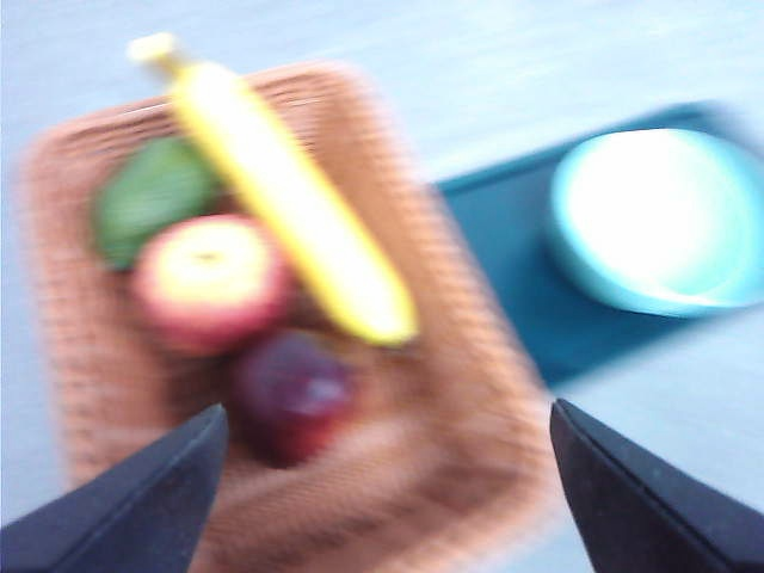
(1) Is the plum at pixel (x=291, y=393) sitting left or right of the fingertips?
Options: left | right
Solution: left
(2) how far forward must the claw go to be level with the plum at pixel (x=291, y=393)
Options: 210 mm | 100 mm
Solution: 100 mm
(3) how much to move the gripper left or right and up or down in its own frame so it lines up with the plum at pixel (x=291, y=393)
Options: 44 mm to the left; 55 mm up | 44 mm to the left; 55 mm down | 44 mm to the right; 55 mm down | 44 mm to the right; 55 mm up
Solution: 44 mm to the left; 55 mm down
